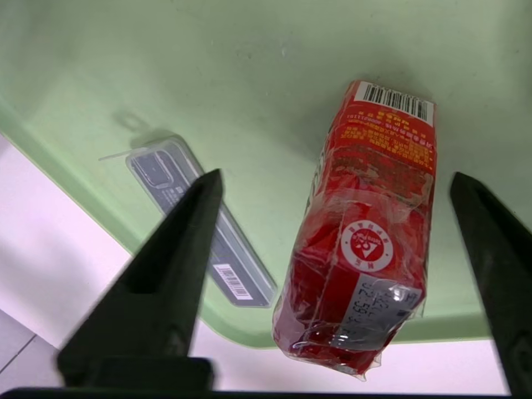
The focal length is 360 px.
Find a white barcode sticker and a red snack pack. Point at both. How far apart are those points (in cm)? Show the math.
White barcode sticker: pixel (371, 93), depth ~ 12.2 cm
Red snack pack: pixel (354, 292), depth ~ 7.6 cm
Offset across the image ~ 5.7 cm
Depth offset = 12.2 - 7.6 = 4.6 cm
Distance = sqrt(offset across the image**2 + depth offset**2) = sqrt(5.7**2 + 4.6**2) = 7.3 cm
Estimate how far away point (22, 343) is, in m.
0.535
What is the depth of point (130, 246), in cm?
26.2
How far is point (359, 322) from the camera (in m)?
0.079
